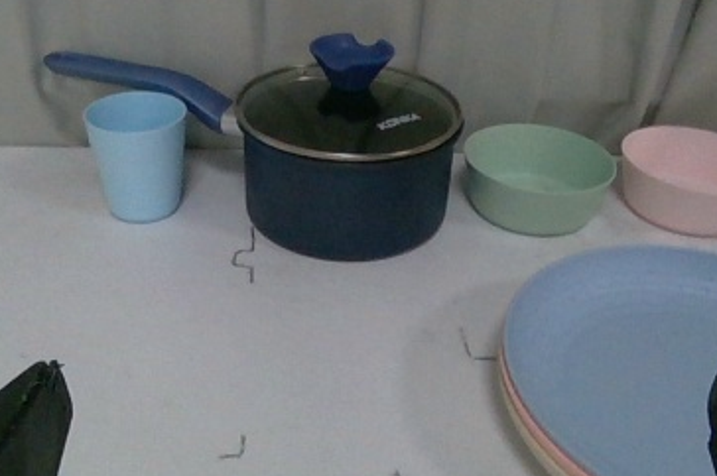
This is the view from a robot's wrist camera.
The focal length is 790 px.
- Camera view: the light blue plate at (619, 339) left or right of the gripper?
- Right
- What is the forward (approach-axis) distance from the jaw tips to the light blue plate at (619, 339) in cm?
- 29.9 cm
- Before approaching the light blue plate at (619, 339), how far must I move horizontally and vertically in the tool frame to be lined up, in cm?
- Right: 18.8 cm and down: 24.4 cm
